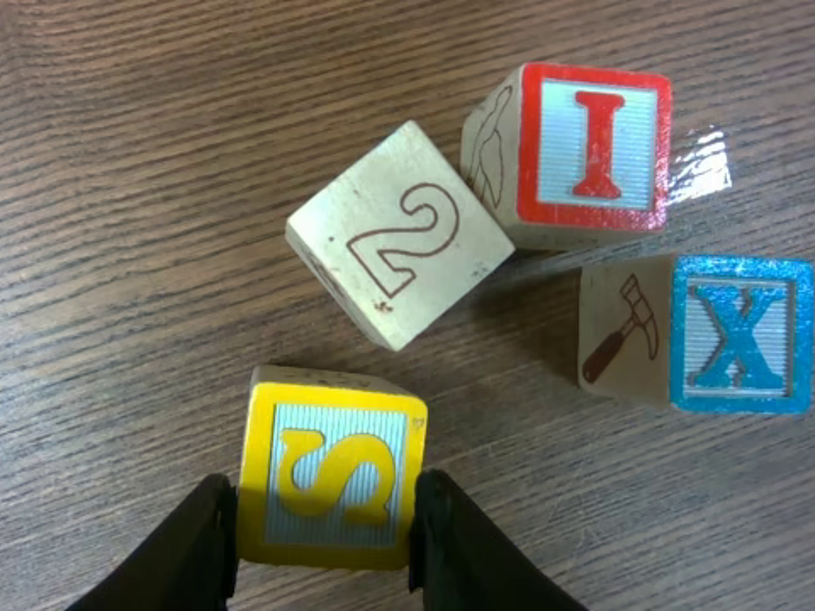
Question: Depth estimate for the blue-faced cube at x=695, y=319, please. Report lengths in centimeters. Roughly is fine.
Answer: About 10 cm.

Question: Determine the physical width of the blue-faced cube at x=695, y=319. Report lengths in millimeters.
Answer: I'd say 29 mm.

